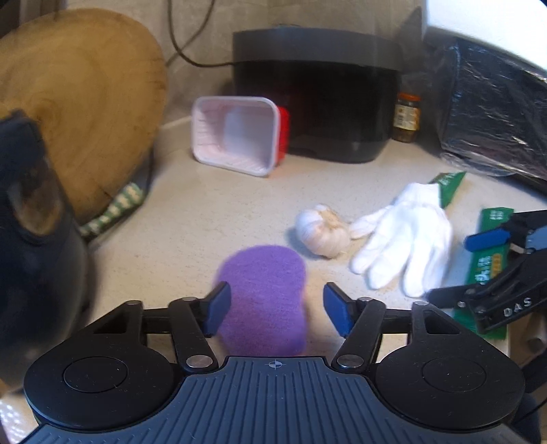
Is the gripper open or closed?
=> It looks open.
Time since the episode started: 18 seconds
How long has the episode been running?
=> The episode has been running for 18 seconds.
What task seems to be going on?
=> The gripper seems to be reaching for the purple object on the table.
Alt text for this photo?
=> Gripper over a cluttered beige tabletop
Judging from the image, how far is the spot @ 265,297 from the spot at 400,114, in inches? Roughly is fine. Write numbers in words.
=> twenty inches
